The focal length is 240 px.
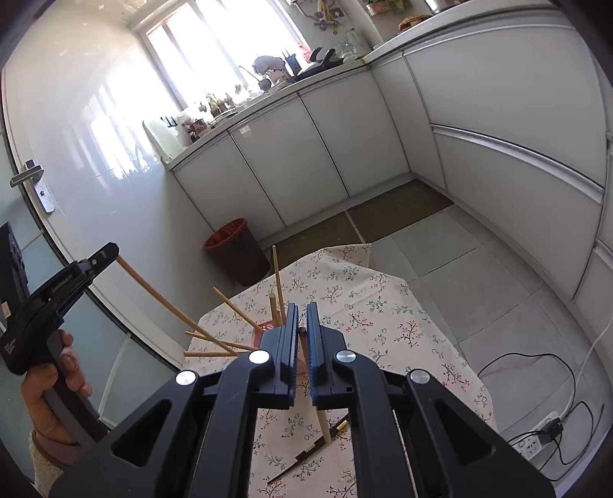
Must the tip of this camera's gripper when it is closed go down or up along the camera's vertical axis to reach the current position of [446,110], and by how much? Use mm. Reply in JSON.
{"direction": "up", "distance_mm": 510}

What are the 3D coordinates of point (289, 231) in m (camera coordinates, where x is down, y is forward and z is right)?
(-0.130, 1.394, -0.081)

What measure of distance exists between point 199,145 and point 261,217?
1.775 ft

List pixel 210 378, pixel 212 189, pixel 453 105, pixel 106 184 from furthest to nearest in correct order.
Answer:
pixel 212 189
pixel 106 184
pixel 453 105
pixel 210 378

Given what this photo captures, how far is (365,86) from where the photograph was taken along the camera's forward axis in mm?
938

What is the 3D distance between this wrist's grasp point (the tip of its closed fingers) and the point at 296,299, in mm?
449

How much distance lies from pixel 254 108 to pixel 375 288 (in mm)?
1002

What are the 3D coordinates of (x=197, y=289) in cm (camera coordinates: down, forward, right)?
(16.3, 100.6, -48.3)

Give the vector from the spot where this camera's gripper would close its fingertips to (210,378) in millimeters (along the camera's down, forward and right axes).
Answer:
(7, -60, -33)

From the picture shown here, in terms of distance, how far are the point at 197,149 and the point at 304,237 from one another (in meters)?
0.771

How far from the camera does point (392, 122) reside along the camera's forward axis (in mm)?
1042

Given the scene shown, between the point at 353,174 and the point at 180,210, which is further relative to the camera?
the point at 353,174

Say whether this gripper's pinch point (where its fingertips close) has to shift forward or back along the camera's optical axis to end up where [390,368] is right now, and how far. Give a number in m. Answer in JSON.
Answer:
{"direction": "forward", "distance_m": 0.202}

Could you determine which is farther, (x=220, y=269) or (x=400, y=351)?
(x=220, y=269)

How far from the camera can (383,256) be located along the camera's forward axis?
0.923m

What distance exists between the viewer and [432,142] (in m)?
0.786

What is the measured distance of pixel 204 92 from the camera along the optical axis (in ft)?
4.606

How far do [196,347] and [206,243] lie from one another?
689 millimetres

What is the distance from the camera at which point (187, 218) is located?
3.723ft

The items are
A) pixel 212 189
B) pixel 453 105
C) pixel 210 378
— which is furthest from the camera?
pixel 212 189

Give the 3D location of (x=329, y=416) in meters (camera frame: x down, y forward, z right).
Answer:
(0.260, 0.310, 0.043)

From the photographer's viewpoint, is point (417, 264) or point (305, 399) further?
point (417, 264)

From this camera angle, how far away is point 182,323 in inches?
32.18

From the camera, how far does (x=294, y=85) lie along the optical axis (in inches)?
36.38

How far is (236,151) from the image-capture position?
1100mm

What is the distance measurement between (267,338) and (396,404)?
0.057 m
